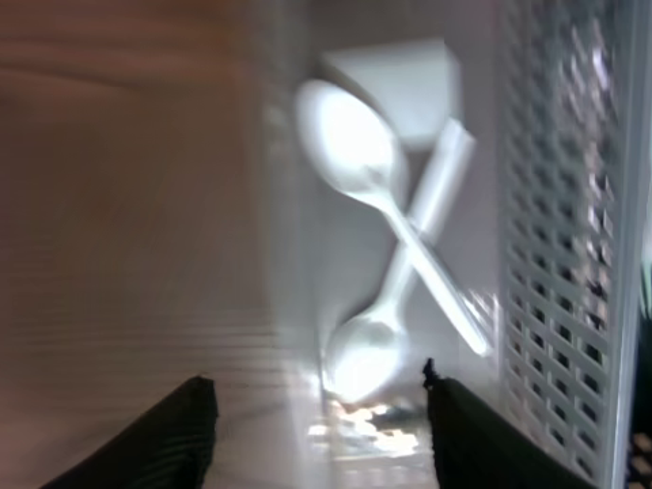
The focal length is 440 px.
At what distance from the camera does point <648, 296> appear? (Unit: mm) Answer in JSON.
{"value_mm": 244}
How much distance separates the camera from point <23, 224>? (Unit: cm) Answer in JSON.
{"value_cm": 23.3}
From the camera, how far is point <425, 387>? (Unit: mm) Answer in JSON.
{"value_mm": 265}
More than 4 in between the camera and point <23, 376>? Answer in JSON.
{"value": true}
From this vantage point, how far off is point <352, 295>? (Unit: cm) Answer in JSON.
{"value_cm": 24.9}
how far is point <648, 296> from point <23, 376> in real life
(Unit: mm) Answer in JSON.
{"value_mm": 360}
